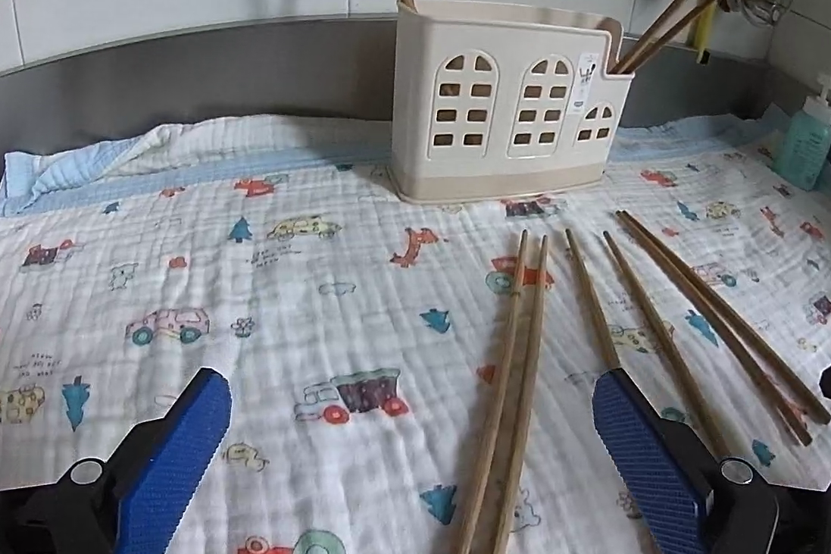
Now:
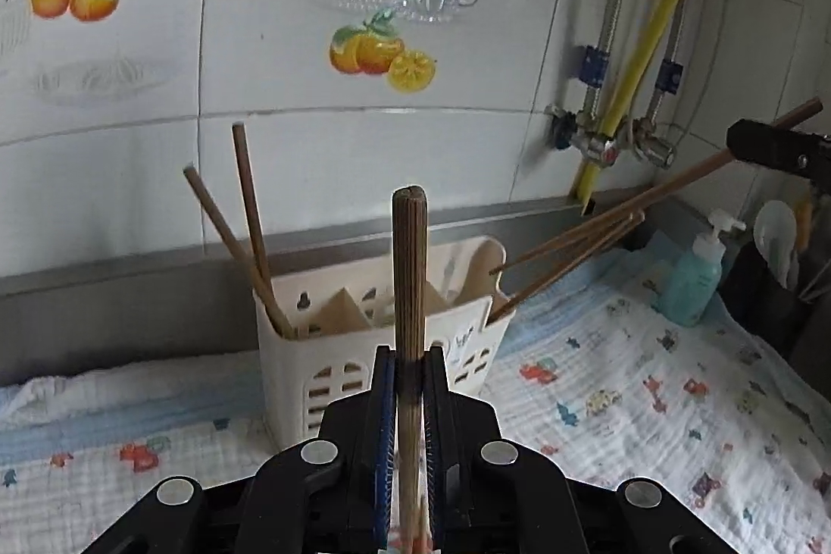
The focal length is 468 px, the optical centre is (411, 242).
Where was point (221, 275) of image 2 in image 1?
[362, 35]
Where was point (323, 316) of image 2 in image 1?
hidden
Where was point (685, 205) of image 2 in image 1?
[795, 81]
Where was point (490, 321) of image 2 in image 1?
[611, 71]
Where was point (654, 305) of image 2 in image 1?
[770, 165]
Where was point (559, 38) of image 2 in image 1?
out of view
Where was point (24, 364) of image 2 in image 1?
[152, 117]
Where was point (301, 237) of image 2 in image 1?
hidden
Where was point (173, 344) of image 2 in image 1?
[307, 103]
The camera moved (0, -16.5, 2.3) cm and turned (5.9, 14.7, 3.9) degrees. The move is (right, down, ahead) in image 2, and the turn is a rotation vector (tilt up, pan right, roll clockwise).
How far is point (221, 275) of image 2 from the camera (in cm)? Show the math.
Same point in image 1: (362, 35)
Lens distortion: too large to triangulate
Estimated depth: about 35.6 cm
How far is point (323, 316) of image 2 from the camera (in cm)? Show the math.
Same point in image 1: hidden, so can't triangulate
Estimated depth: about 32.3 cm
